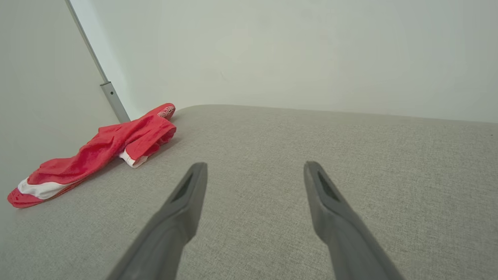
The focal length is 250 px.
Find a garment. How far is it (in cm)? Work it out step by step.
Location: (105, 151)
Edges: (19, 184), (175, 126)
Apparent size = √((175 - 19)² + (184 - 126)²) = 166 px
True size ≈ 27.3 cm
Depth = focal length · true size / apparent size = 250 · 27.3 / 166 = 41.1 cm
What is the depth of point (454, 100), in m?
0.439
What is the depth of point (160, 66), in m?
0.842
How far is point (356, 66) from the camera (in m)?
0.507
